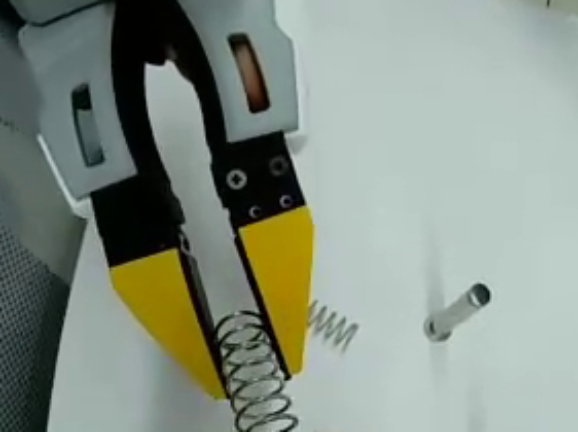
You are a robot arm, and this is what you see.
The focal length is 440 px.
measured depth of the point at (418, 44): 15 in.
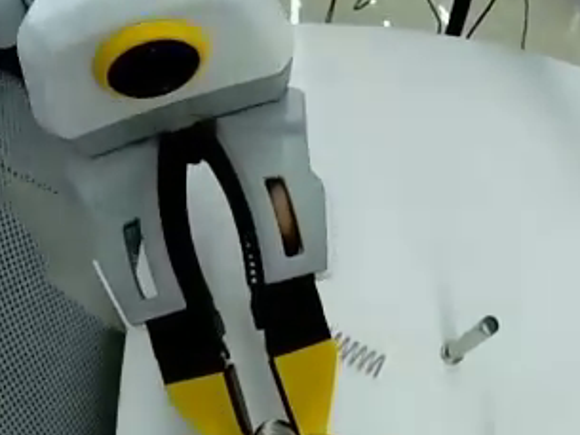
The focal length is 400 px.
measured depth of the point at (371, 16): 66 in.
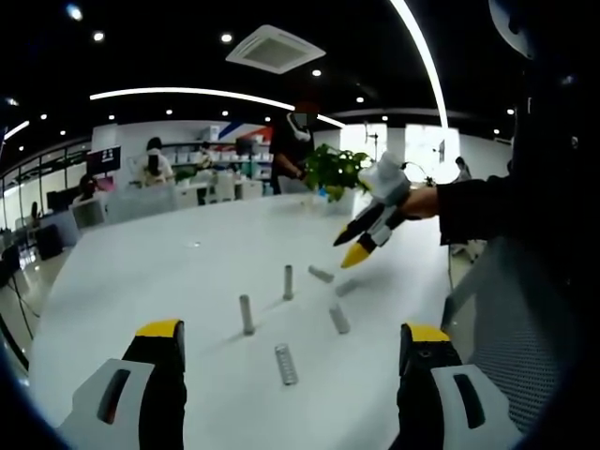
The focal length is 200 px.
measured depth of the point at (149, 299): 10 in.
